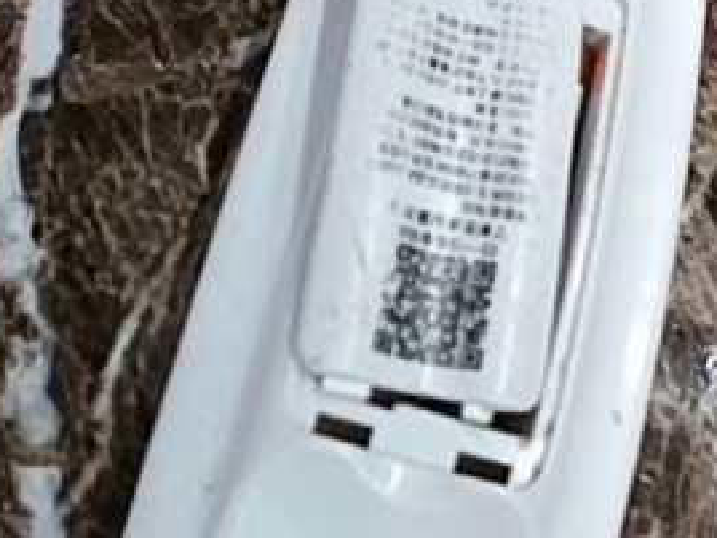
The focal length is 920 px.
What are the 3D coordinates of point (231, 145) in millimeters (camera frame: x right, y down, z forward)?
(-15, -15, 111)

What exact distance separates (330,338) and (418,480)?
0.050 ft

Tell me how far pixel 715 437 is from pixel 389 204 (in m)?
0.054

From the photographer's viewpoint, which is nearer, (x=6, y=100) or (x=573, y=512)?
(x=573, y=512)

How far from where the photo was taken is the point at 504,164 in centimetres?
8.9

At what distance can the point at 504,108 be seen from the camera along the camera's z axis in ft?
0.296

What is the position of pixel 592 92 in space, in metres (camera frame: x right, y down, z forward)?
(0.025, -0.019, 0.095)

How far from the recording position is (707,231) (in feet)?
0.378

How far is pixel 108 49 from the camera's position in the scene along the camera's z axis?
113mm

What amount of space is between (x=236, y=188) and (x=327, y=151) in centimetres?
1.2

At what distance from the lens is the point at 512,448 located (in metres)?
0.083

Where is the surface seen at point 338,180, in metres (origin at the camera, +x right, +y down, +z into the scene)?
(-0.002, -0.008, 0.086)

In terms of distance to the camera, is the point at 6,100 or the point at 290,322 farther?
the point at 6,100

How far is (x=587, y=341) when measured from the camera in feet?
0.289

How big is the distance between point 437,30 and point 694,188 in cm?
4.6

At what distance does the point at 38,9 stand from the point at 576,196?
2.87 inches

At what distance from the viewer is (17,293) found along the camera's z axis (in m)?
0.104

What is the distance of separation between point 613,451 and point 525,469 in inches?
0.41

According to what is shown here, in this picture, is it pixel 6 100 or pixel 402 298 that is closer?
pixel 402 298

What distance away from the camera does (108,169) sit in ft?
0.357

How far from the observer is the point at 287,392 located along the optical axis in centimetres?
8.3
